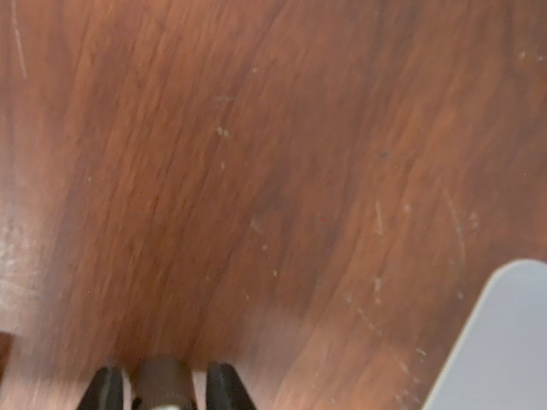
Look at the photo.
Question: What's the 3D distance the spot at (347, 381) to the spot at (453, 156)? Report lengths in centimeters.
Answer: 6.1 cm.

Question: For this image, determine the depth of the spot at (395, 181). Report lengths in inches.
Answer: 4.2 in.

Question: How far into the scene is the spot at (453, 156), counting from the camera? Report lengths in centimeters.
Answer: 11.1 cm.

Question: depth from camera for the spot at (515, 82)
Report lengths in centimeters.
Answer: 11.0 cm.

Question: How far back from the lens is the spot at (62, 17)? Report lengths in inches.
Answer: 2.8 in.

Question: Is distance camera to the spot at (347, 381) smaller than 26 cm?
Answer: Yes.

